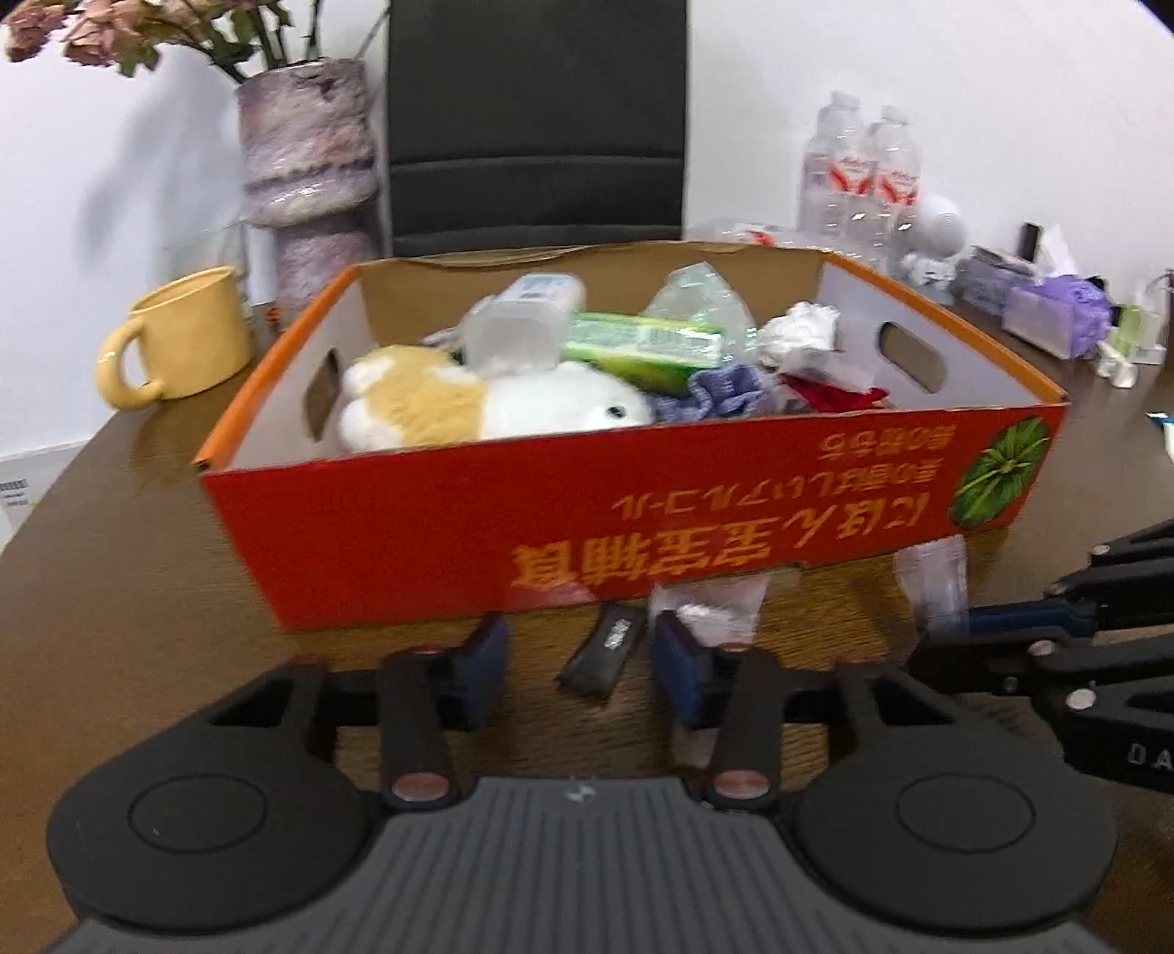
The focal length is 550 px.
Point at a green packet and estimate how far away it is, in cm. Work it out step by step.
Pixel: (650, 352)
Edges: (566, 344), (721, 363)
Size in pixels = sqrt((721 - 566)^2 + (363 - 344)^2) = 156 px
Actual size: about 6.4 cm
Distance = focal length * actual size / size in pixels = 550 * 6.4 / 156 = 22.6 cm
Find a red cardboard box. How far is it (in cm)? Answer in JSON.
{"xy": [580, 518], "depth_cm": 15.4}
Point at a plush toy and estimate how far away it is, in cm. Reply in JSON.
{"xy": [409, 395], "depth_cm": 18.1}
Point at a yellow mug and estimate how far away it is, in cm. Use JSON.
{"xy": [189, 326], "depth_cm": 30.5}
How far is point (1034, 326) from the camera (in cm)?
42.9
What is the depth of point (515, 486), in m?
0.142
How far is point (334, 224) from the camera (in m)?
0.412
